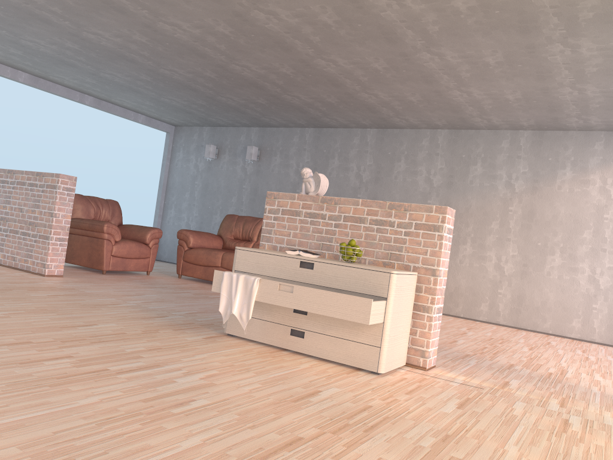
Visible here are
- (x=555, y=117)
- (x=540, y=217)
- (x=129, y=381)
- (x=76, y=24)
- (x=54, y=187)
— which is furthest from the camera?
(x=540, y=217)

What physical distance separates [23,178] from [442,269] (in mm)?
4609

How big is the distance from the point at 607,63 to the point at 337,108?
3285 mm

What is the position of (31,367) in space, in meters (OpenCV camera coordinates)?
(-1.21, 0.60, 2.33)

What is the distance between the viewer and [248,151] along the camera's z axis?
859cm

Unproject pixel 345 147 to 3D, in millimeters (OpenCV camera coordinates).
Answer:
(585, -1228, 7923)

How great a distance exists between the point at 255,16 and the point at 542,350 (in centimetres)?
396

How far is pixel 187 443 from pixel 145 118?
8.15m

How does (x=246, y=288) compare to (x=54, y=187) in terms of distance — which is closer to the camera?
(x=246, y=288)

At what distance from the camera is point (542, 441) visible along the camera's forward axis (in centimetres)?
227

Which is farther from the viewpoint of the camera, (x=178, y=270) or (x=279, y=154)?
(x=279, y=154)

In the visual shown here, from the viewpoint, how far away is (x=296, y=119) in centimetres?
781

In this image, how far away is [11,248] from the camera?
571 cm

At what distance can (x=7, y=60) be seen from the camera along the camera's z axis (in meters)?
6.74

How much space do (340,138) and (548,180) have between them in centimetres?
296

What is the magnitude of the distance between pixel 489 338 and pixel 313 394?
3.33m

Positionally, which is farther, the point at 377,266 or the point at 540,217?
the point at 540,217

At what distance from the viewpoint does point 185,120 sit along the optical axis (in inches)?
355

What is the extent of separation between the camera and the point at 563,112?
573 cm

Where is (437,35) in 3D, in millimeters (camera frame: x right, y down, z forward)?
(1042, -1540, 4210)

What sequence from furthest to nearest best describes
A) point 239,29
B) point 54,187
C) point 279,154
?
point 279,154, point 54,187, point 239,29

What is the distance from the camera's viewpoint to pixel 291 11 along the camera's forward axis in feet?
13.5

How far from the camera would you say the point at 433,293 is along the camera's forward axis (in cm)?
340
